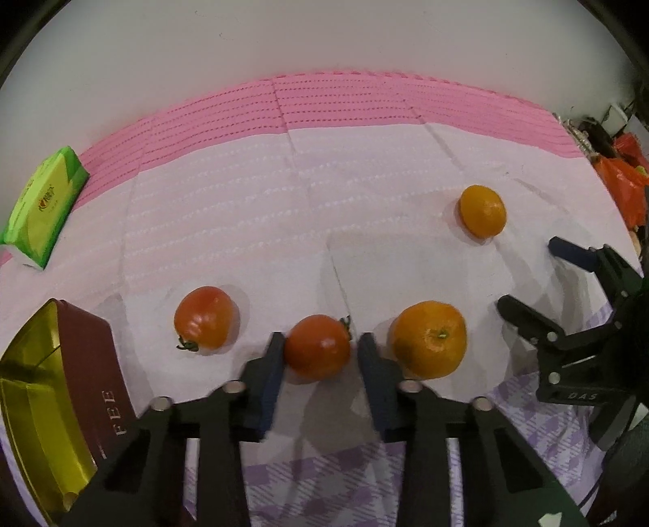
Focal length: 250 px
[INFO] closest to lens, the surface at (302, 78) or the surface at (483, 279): surface at (483, 279)
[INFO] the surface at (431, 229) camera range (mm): 161
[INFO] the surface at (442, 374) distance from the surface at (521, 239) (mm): 143
